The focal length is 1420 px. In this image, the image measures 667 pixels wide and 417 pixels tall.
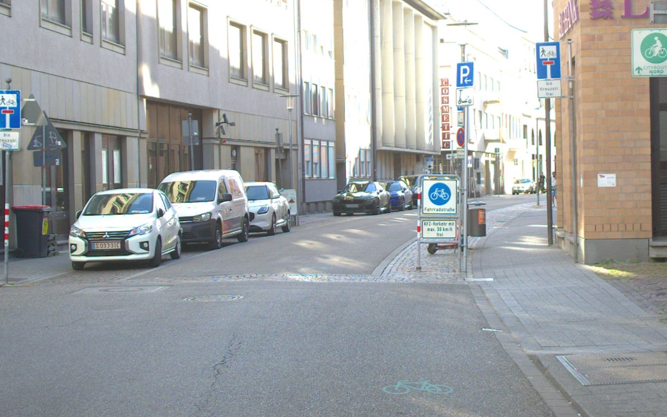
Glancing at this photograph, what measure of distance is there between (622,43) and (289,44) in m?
33.3

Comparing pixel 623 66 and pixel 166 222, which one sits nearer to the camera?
pixel 623 66

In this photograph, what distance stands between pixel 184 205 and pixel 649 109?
33.1 feet

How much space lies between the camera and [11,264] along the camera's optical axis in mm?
26528

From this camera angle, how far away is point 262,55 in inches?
2031

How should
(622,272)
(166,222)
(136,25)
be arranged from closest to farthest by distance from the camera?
(622,272)
(166,222)
(136,25)

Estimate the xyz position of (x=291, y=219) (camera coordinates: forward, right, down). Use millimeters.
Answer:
(39575, -1170, 318)

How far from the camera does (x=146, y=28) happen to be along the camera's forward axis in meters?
38.7

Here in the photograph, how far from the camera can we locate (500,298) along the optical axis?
18485 mm

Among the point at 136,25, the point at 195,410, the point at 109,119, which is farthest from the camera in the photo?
the point at 136,25

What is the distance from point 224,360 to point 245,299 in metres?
6.17

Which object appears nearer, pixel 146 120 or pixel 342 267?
pixel 342 267

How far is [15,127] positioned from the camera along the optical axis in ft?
76.1

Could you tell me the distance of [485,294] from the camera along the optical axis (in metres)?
19.5

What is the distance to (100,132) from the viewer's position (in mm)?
34679

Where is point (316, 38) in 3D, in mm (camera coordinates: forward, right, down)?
(59562, -717, -7084)

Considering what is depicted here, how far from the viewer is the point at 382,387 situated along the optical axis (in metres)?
10.6

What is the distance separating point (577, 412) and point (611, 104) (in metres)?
14.7

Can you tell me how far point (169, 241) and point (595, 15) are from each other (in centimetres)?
885

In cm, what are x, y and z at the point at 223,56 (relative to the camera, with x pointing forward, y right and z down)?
(4634, -360, -494)

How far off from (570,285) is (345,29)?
4629 cm

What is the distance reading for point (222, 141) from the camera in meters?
47.0

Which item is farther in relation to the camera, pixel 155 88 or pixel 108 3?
pixel 155 88
